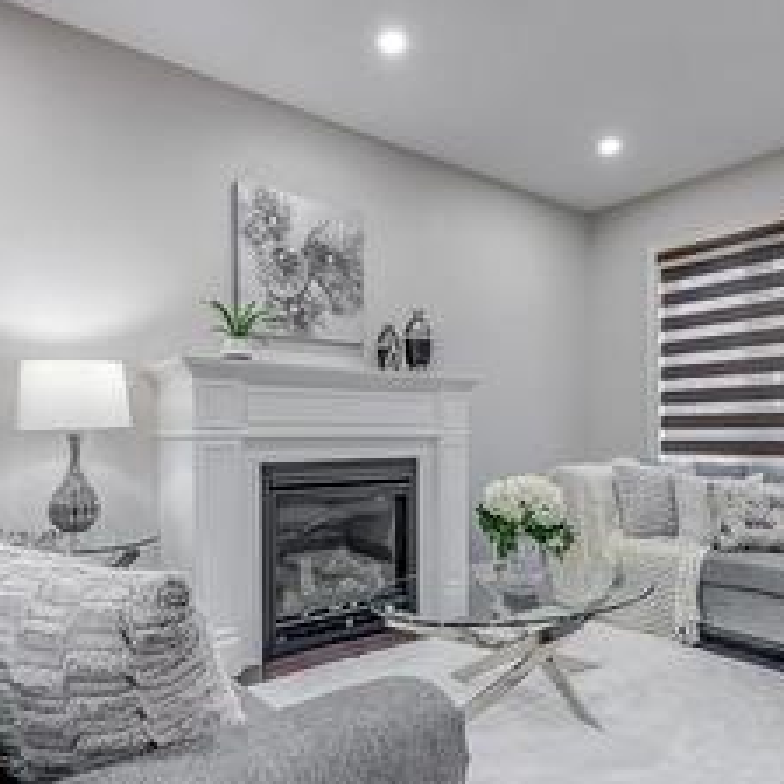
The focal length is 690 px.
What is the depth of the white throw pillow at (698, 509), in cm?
351.0
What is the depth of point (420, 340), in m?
4.03
